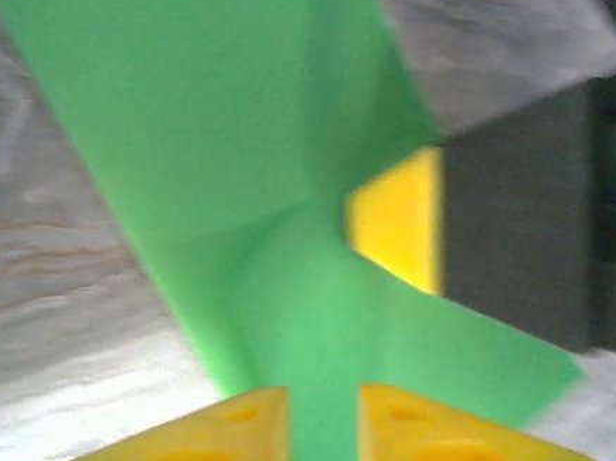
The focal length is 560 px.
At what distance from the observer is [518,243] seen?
4.74 inches

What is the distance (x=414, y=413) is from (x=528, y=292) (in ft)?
0.175

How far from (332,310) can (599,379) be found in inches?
4.55

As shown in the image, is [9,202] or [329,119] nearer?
[9,202]

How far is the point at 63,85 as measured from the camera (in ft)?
0.434

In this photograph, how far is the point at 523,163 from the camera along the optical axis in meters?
0.120

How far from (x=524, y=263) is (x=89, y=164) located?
0.104 meters

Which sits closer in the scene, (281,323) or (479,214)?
(479,214)

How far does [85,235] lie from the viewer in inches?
5.33

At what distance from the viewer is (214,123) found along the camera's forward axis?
0.148 meters

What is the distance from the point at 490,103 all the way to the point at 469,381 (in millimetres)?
92

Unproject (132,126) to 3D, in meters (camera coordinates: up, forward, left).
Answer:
(0.026, 0.139, 0.044)

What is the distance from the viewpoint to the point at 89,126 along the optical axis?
0.135 m

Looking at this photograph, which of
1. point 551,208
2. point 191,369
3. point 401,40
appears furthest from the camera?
point 401,40

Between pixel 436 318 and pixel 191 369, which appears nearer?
pixel 191 369

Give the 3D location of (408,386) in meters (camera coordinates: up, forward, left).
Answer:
(-0.048, 0.173, -0.031)

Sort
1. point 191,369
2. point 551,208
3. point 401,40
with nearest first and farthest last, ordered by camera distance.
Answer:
point 551,208
point 191,369
point 401,40

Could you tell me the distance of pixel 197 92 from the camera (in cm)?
14.6

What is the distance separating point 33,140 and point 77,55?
2.3 centimetres

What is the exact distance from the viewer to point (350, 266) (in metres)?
0.165

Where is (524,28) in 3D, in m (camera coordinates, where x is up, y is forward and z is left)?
(0.071, 0.191, -0.076)

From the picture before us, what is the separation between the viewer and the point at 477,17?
0.182 meters

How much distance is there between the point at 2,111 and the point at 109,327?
2.25 inches
